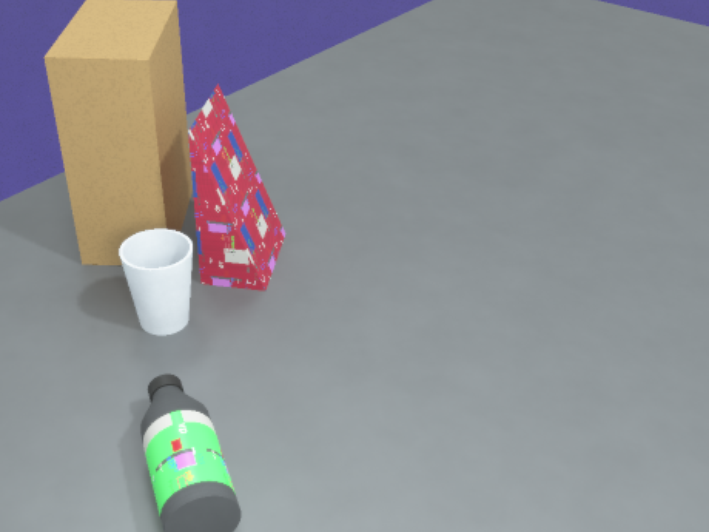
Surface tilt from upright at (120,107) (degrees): 0
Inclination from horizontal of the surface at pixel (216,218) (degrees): 90
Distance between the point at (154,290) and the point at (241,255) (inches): 4.6
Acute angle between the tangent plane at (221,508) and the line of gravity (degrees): 0
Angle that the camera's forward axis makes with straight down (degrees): 55
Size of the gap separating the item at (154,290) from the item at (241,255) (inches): 1.3
